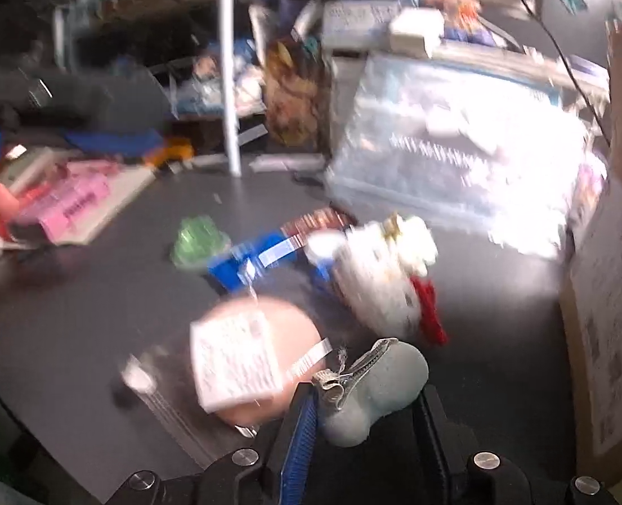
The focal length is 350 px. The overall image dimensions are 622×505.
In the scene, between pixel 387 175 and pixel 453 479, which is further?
pixel 387 175

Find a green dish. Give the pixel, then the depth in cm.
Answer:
(198, 244), 25.5 cm

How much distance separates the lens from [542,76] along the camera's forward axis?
0.877 feet

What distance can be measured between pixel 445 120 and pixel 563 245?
0.158 meters

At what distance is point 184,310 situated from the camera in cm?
20.3

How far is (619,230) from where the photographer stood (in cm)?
11.4

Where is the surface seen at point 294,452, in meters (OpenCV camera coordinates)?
(-0.005, 0.049, 0.076)

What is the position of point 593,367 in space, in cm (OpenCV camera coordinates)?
(12.9, 4.9, 11.4)

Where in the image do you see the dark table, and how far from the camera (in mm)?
[80, 328], 194 mm

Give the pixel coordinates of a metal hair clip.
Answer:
(373, 390)

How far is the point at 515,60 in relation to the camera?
27.5 centimetres

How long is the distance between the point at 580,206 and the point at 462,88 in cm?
19.0

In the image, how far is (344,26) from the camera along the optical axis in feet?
1.164

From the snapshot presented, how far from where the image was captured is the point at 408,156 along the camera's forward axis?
304 millimetres

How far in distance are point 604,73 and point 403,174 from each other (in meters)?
0.261

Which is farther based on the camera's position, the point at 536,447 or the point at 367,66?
the point at 367,66

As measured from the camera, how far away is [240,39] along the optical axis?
38.1 cm

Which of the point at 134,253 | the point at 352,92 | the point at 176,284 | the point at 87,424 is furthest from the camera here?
the point at 352,92

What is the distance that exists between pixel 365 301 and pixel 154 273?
164 millimetres

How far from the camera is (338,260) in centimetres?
17.5

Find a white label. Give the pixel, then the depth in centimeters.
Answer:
(249,356), 14.1 centimeters
